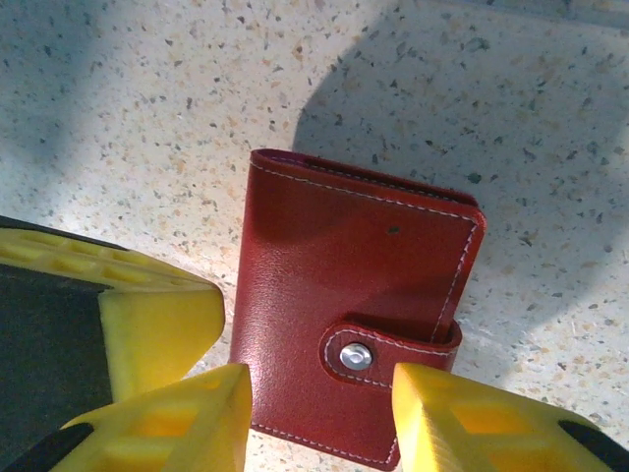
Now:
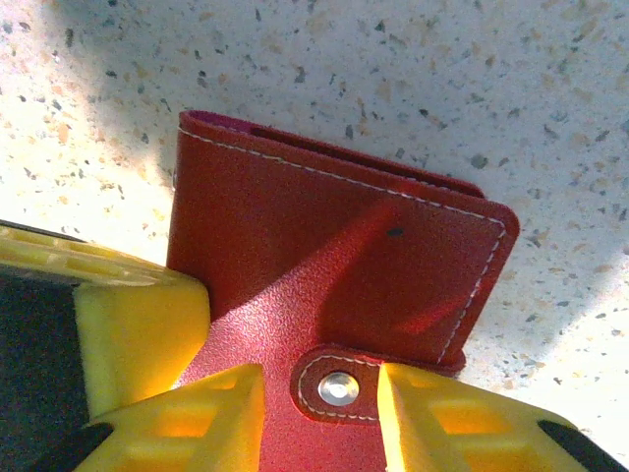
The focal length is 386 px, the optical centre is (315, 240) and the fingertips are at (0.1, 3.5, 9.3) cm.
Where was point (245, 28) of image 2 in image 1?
[301, 90]
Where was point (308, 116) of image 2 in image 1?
[345, 148]
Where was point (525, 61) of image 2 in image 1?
[502, 102]
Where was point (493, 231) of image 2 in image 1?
[466, 226]
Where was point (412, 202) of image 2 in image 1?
[404, 207]
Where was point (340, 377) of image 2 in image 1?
[357, 347]
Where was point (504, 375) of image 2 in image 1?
[513, 359]
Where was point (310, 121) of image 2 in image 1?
[346, 152]
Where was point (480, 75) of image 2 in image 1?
[469, 114]
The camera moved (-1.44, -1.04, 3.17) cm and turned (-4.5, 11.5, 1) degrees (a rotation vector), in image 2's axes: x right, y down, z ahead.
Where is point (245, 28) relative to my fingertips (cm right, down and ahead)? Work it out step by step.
Match in image 1: (301, 90)
Lens distortion: small
With the camera's turn undone = (301, 90) rotated by (4.5, -11.5, -1) degrees = (217, 50)
Shift in x = 217 − 245 = -28 px
Pixels from centre = 217 − 315 = -98 px
Depth = (focal length × move right − pixels from centre × move ahead) ÷ shift = (386 × (-1.44) − (-98) × 3.17) ÷ (-28) = (-555.84 − (-310.66)) ÷ (-28) = -245.18 ÷ (-28) = 8.8 cm
Right of the camera = (x − centre x) × depth ÷ focal length = (245 − 315) × 8.8 ÷ 386 = -1.6 cm
Down from the camera = (y − centre y) × depth ÷ focal length = (28 − 240) × 8.8 ÷ 386 = -4.8 cm
From the fingertips = (right, down, depth) − fingertips = (-1.6, -4.8, 8.8) − (0.1, 3.5, 9.3) = (-1.7, -8.3, -0.5) cm
Between the fingers? no
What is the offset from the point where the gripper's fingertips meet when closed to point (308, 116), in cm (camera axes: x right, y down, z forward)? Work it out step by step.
Match in image 1: (345, 148)
Lens distortion: small
With the camera's turn undone = (345, 148) rotated by (4.5, -11.5, -1) degrees = (265, 115)
Shift in x = 265 − 308 = -43 px
Pixels from centre = 265 − 315 = -50 px
Depth = (focal length × move right − pixels from centre × move ahead) ÷ shift = (386 × (-1.44) − (-50) × 3.17) ÷ (-43) = (-555.84 − (-158.5)) ÷ (-43) = -397.34 ÷ (-43) = 9.2 cm
Right of the camera = (x − centre x) × depth ÷ focal length = (308 − 315) × 9.2 ÷ 386 = -0.2 cm
Down from the camera = (y − centre y) × depth ÷ focal length = (116 − 240) × 9.2 ÷ 386 = -3.0 cm
From the fingertips = (right, down, depth) − fingertips = (-0.2, -3.0, 9.2) − (0.1, 3.5, 9.3) = (-0.3, -6.5, -0.1) cm
Between the fingers? no
